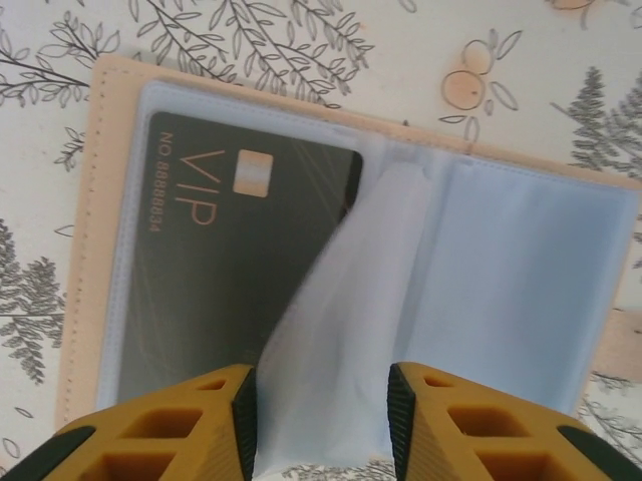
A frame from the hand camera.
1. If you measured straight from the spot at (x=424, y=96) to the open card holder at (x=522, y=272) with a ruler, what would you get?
Looks like 0.060 meters.
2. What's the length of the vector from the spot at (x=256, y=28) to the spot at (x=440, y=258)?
Best guess: 0.082 meters.
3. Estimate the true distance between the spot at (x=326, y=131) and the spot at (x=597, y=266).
About 0.096 meters.
